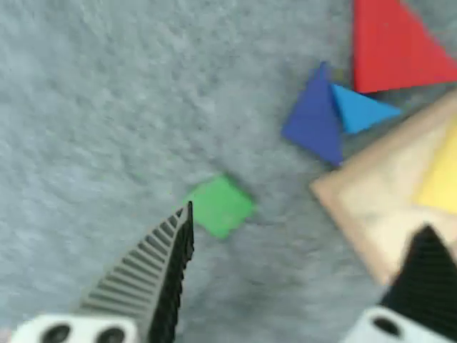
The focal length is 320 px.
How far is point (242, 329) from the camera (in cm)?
27.0
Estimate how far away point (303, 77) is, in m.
0.20
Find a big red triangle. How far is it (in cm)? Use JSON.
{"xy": [393, 46], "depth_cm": 18.6}
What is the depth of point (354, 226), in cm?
23.8
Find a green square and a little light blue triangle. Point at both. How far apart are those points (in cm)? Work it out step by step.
Green square: at (220, 206), depth ~ 21.4 cm
Little light blue triangle: at (360, 110), depth ~ 19.8 cm
Offset in the image plane ~ 10.5 cm
Depth offset = 21.4 - 19.8 = 1.6 cm
Straight-line distance = sqrt(offset in the image plane**2 + depth offset**2) = sqrt(10.5**2 + 1.6**2) = 10.6 cm
